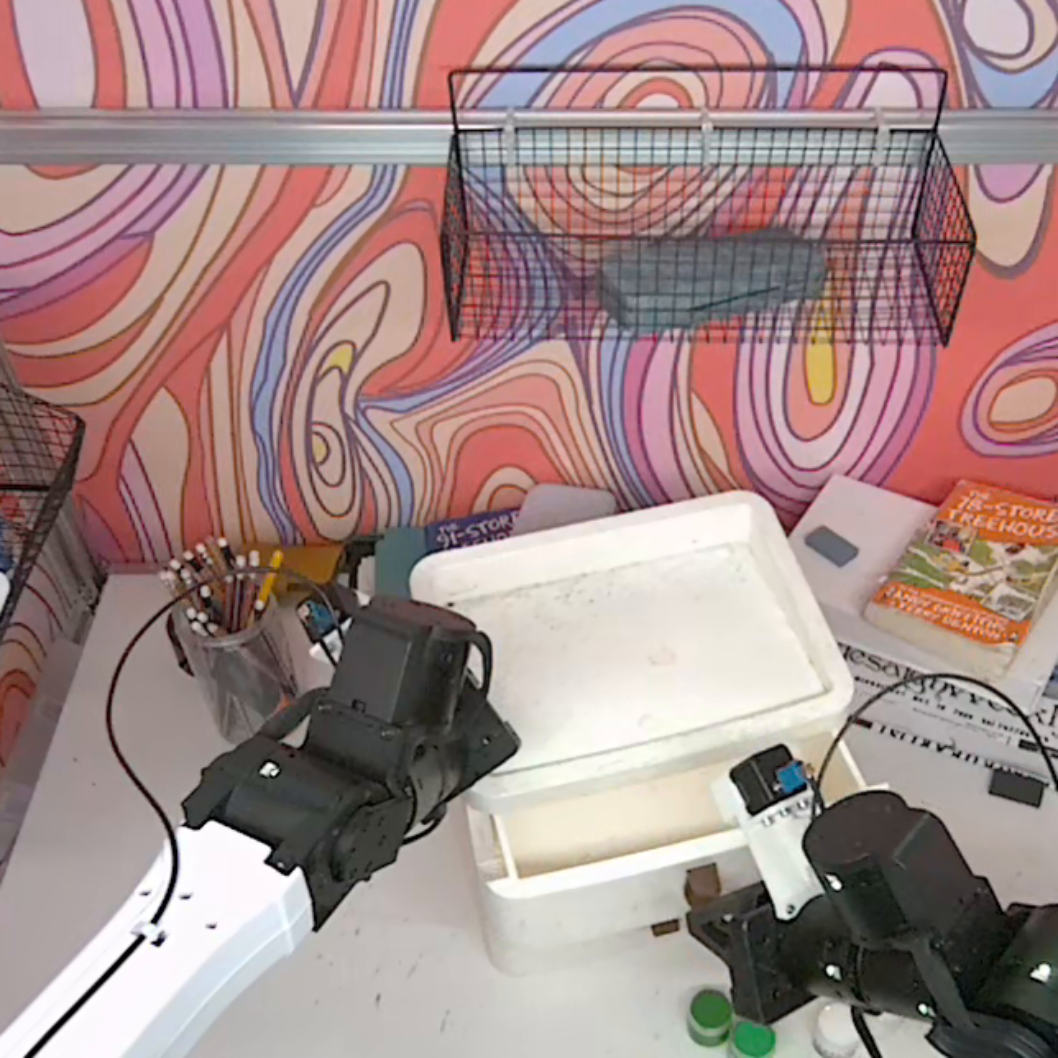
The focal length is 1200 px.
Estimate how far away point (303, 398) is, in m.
1.118
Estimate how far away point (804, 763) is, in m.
0.673
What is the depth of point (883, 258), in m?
1.021
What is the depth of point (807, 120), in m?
0.908
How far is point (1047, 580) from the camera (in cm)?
103.5
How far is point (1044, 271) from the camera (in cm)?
102.1
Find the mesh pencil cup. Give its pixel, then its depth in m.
(220, 592), 0.997 m
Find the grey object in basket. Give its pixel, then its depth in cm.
(730, 268), 101.9 cm
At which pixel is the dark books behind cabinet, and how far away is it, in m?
(488, 523), 1.194 m
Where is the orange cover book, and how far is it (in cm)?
(978, 574), 105.0 cm
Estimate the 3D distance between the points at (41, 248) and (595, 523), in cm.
52.6
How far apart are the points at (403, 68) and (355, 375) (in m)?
0.278
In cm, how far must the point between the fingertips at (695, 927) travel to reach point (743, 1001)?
10.3
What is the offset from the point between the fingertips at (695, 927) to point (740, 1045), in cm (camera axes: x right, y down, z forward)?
4.0, 10.8, 10.5
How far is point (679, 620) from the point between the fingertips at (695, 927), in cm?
22.7
